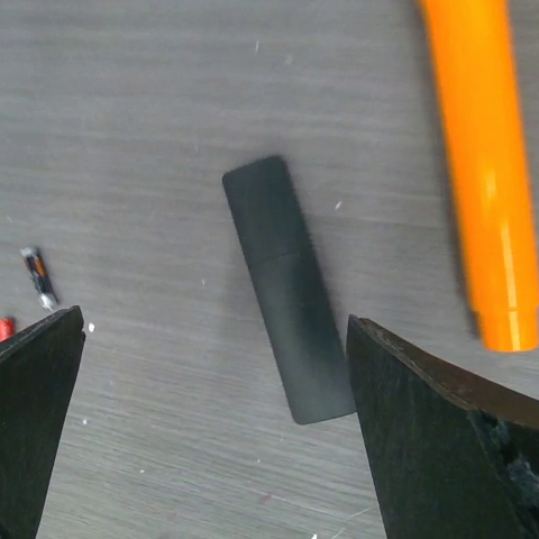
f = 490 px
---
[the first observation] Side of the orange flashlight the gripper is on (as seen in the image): left
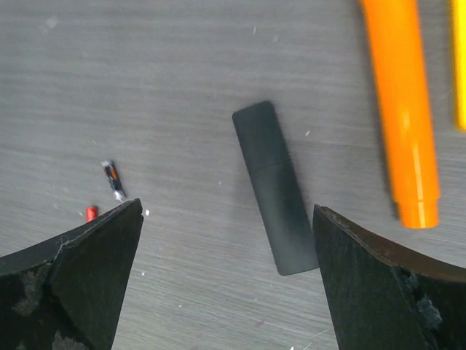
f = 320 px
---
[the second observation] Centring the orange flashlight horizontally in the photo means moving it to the left.
